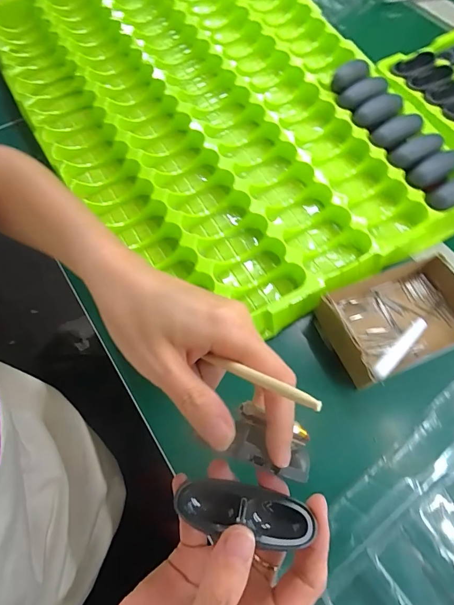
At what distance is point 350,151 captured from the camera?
392mm

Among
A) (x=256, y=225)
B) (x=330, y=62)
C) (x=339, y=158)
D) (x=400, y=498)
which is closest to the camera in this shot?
(x=400, y=498)

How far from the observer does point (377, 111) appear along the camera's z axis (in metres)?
0.388

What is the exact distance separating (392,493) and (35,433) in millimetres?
313

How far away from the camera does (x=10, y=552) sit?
0.236 m

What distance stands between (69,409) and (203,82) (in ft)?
1.355

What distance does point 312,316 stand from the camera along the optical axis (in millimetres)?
335

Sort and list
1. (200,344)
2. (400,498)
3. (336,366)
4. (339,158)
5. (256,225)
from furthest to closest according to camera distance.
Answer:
(339,158)
(256,225)
(336,366)
(400,498)
(200,344)

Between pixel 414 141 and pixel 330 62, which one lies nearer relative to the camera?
pixel 414 141

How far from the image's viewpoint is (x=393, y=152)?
1.231 ft

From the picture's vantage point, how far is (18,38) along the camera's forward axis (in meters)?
0.479

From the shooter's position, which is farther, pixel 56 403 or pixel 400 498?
pixel 56 403

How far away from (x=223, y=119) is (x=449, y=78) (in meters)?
0.290

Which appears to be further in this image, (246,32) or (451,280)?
(246,32)

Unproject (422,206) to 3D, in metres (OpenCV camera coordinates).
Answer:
(0.196, -0.096, 0.354)

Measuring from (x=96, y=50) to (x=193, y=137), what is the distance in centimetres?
21.1

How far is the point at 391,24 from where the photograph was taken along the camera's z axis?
22.29 inches

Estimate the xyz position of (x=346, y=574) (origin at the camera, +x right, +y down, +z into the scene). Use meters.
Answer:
(0.079, 0.178, 0.234)

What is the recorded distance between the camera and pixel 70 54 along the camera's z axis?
0.433m

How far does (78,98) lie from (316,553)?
1.657ft

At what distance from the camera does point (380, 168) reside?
377 mm

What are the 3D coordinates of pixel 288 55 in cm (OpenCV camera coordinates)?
(7.3, -29.6, 42.3)

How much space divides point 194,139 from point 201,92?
0.279 feet
